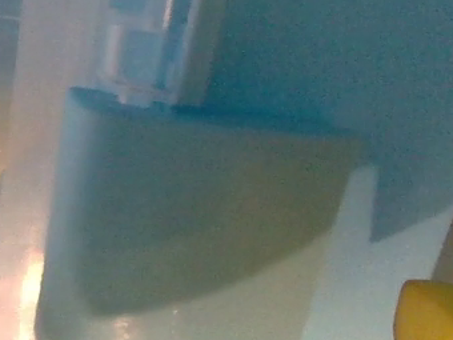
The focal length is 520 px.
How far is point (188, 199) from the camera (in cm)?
7.9
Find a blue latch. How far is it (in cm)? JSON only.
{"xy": [185, 243], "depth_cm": 8.1}
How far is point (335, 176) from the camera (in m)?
0.089
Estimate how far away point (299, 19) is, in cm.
8.5
